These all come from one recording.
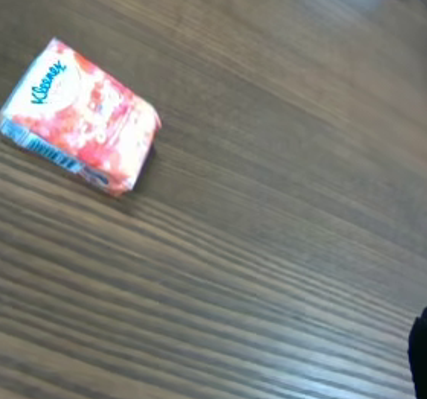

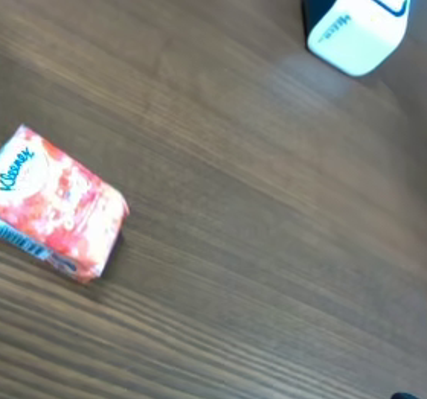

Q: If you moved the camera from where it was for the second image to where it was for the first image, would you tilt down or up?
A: down
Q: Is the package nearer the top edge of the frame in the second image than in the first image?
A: no
